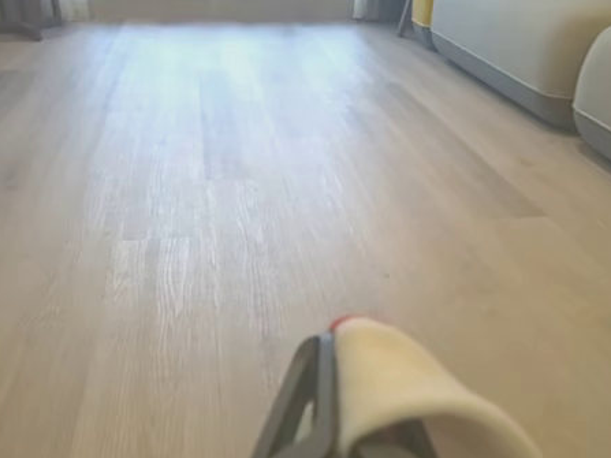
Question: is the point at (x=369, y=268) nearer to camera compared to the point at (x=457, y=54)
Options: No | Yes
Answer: Yes

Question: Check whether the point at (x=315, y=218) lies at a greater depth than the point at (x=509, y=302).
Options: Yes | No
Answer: Yes

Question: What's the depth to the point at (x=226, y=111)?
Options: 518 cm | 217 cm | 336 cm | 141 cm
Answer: 217 cm

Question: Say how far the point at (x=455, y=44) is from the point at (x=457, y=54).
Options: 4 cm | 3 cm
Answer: 4 cm

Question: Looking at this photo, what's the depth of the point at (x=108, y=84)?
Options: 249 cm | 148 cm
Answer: 249 cm

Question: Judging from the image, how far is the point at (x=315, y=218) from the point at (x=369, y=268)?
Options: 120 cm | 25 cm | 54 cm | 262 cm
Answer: 25 cm

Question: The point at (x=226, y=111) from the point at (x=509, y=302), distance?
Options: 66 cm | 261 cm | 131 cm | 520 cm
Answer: 131 cm

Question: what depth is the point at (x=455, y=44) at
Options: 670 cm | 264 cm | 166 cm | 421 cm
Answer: 264 cm

